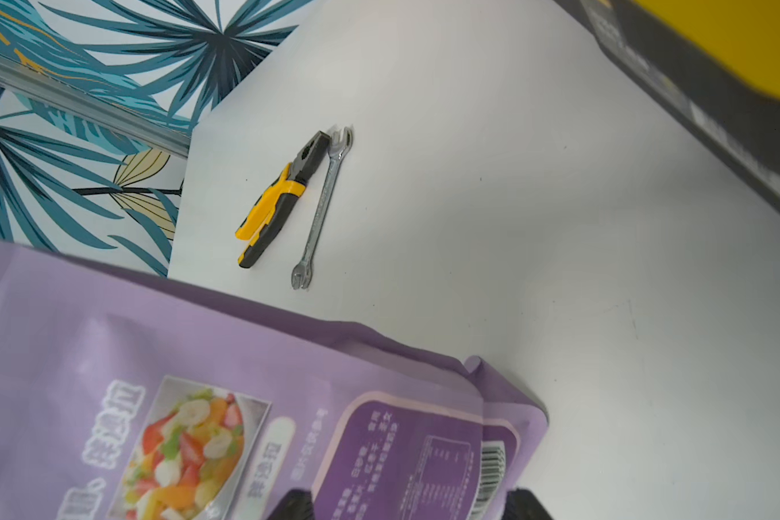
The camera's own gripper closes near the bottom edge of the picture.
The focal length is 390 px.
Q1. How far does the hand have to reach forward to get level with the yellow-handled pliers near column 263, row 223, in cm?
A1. 34.1 centimeters

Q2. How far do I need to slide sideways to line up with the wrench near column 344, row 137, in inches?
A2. 2.4 inches left

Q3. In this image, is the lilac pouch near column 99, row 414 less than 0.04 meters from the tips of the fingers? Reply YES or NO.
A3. NO

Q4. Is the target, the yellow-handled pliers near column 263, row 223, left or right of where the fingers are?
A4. Left

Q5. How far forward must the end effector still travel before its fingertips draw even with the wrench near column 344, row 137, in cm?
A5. 32.1 centimeters

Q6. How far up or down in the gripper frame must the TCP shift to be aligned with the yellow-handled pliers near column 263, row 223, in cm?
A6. 4.1 centimeters down

